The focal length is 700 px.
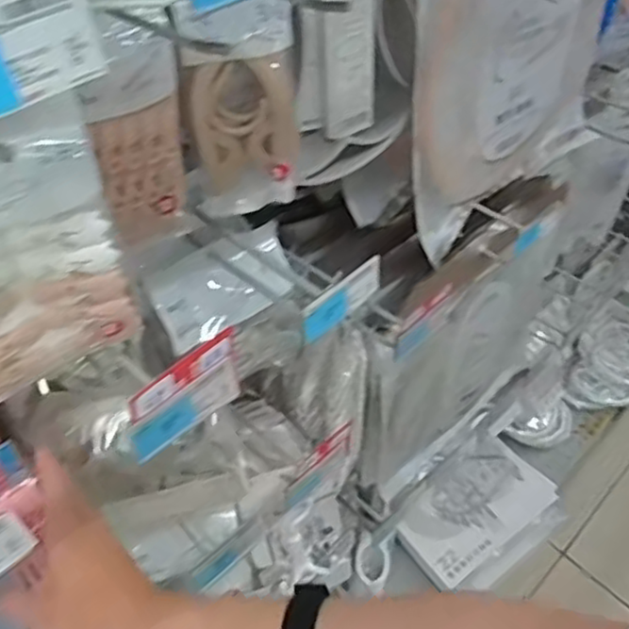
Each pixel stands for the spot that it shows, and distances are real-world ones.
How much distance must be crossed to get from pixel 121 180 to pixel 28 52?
244 millimetres

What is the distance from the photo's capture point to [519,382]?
1.258 meters

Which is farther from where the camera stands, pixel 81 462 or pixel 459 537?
pixel 459 537

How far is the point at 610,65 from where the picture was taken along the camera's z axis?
3.837 feet

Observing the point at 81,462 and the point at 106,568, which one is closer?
the point at 106,568

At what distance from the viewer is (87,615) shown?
46.4 cm

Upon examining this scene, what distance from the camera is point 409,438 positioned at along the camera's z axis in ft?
3.465

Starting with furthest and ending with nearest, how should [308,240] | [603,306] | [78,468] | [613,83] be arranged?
[603,306] → [613,83] → [308,240] → [78,468]

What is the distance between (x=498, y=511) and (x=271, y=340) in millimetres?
960

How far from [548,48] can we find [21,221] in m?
0.663

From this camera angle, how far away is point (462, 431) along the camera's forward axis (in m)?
1.177

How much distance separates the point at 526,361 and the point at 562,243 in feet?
1.017

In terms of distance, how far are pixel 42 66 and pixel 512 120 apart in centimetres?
69.8

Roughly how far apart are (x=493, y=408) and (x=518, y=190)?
0.438 metres

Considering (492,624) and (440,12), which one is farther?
(440,12)

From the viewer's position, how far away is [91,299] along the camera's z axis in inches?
16.77

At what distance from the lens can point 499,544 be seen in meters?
1.489

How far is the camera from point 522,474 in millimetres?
1583

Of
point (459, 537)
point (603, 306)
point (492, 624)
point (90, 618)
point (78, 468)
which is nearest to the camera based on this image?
point (492, 624)

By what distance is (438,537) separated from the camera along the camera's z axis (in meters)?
1.464

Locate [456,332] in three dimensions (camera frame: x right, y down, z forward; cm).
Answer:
(19.7, 2.4, 96.0)

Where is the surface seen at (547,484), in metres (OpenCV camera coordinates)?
(0.532, 0.385, 1.604)

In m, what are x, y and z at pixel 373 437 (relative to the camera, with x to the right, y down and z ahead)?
(0.088, 0.180, 1.037)
